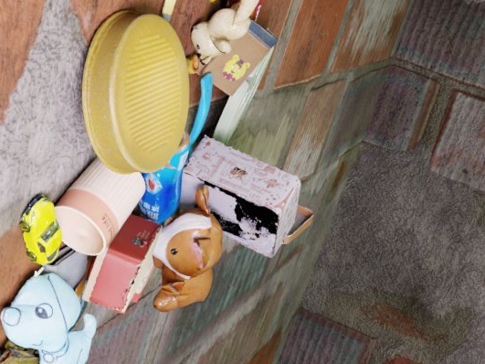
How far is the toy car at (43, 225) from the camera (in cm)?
100.8
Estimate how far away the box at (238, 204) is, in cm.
135.6
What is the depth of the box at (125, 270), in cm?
114.8
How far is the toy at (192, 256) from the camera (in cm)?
128.5
